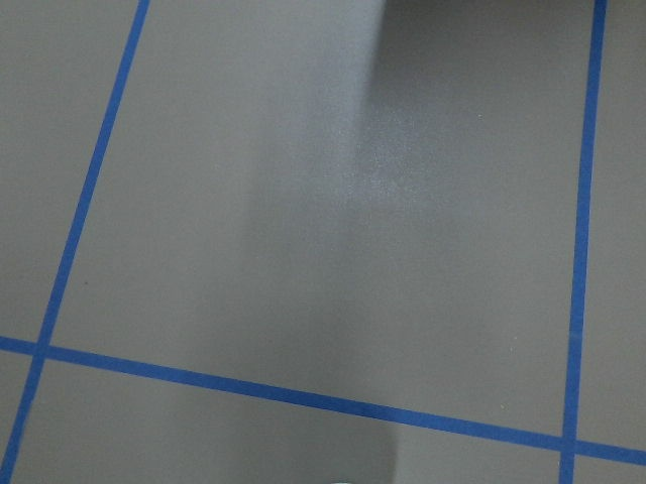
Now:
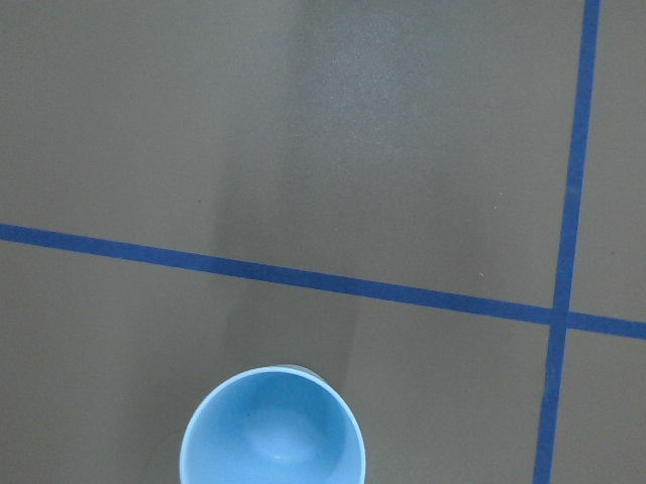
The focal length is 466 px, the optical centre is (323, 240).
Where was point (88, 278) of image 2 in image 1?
[179, 403]
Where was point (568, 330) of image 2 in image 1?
[576, 456]
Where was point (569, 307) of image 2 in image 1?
[576, 436]
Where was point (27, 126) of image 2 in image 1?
[135, 277]
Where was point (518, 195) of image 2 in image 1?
[530, 339]
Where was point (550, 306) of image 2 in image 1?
[559, 434]
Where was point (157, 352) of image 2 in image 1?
[234, 467]
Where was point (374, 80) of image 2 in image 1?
[410, 242]
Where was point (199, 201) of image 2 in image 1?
[270, 340]
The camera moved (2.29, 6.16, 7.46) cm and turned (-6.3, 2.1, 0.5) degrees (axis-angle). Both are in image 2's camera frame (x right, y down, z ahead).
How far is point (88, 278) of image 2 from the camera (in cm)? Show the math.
In image 1: (179, 403)
Lens distortion: small
Without the rotation = (179, 403) rotated by (6.3, -2.1, -0.5) degrees = (166, 350)
Parallax in x = 166 − 88 = 78 px
Pixels from centre = 166 − 323 = -157 px
Depth = (focal length × move right − pixels from centre × move ahead) ÷ parallax = (466 × 2.29 − (-157) × 7.46) ÷ 78 = (1067.14 − (-1171.22)) ÷ 78 = 2238.36 ÷ 78 = 28.7 cm
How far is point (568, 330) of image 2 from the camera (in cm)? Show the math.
In image 1: (576, 456)
Lens distortion: small
Without the rotation = (576, 456) rotated by (6.3, -2.1, -0.5) degrees = (546, 391)
Parallax in y = 391 − 330 = 61 px
Pixels from centre = 391 − 240 = 151 px
Depth = (focal length × move down − pixels from centre × move ahead) ÷ parallax = (466 × 6.16 − 151 × 7.46) ÷ 61 = (2870.56 − 1126.46) ÷ 61 = 1744.1 ÷ 61 = 28.6 cm
